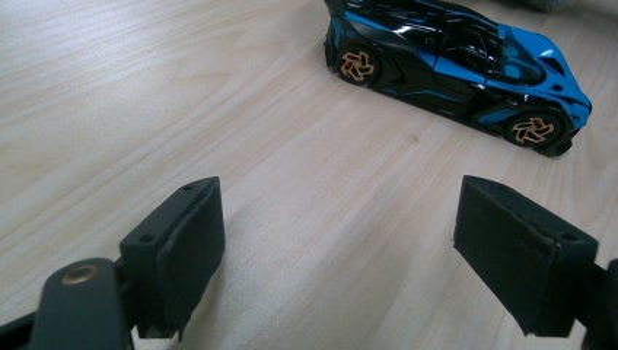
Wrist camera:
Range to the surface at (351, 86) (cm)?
Roughly 16.6 cm
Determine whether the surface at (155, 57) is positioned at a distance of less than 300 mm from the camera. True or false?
True
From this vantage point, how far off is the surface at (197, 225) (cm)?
Roughly 7.5 cm
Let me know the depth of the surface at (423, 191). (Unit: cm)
Roughly 13.7 cm
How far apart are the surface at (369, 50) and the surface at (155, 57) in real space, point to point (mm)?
Roughly 103 mm
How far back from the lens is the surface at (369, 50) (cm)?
Roughly 15.0 cm
